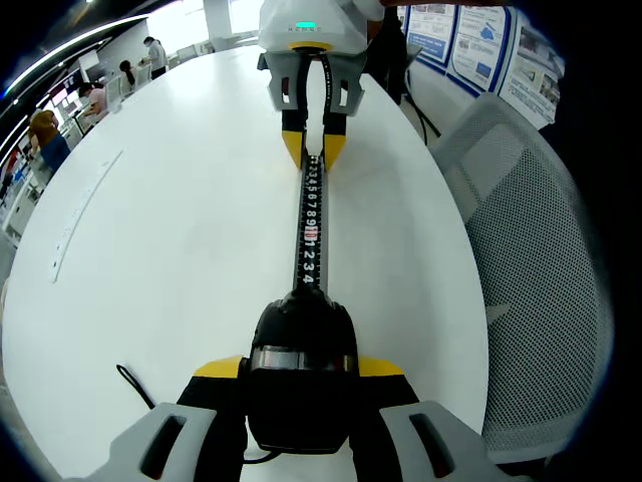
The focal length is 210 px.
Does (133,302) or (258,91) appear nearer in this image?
(133,302)

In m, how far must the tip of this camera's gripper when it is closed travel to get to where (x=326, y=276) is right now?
0.068

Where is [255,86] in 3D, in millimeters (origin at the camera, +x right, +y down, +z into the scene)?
(-126, -400, 379)

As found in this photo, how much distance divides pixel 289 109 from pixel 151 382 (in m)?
0.276

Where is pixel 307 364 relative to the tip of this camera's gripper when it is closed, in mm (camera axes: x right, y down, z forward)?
(-4, -19, -45)

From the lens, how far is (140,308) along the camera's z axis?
0.150 metres

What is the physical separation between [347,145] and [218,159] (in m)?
0.172

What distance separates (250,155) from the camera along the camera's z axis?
0.791 feet

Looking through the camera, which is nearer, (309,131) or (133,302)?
(133,302)

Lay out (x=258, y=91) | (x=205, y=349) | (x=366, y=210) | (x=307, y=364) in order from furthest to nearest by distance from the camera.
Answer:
1. (x=258, y=91)
2. (x=366, y=210)
3. (x=205, y=349)
4. (x=307, y=364)

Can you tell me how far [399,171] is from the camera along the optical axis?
23.7 cm

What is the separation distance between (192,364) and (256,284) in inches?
3.38

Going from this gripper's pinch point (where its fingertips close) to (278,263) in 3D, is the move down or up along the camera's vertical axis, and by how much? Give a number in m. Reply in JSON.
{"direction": "up", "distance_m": 0.051}

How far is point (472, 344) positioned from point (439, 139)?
0.960 feet

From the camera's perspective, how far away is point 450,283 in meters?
0.170

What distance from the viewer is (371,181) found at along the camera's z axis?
22.4cm

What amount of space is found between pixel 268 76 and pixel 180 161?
0.406 meters

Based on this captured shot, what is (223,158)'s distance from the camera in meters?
0.240

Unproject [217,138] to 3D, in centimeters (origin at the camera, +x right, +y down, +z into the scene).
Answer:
(-13.8, -17.6, 26.6)

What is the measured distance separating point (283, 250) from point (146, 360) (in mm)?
162

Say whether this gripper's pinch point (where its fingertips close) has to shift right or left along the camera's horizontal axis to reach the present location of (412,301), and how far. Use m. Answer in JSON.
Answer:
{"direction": "right", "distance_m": 0.085}

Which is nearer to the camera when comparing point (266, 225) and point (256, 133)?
point (266, 225)

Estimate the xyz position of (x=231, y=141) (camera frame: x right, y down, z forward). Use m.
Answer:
(-0.110, -0.163, 0.259)

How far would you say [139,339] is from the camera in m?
0.137

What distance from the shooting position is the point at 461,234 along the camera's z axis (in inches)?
7.77

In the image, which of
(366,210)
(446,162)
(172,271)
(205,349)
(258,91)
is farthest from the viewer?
(258,91)

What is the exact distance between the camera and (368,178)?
0.226 meters
